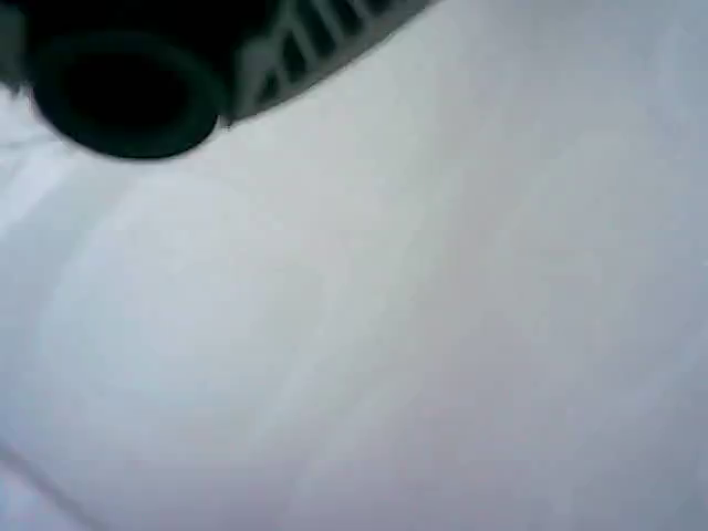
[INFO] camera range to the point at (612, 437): 0.265 m
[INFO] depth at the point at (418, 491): 0.263 m
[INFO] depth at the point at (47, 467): 0.254 m
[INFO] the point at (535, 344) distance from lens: 0.260 m
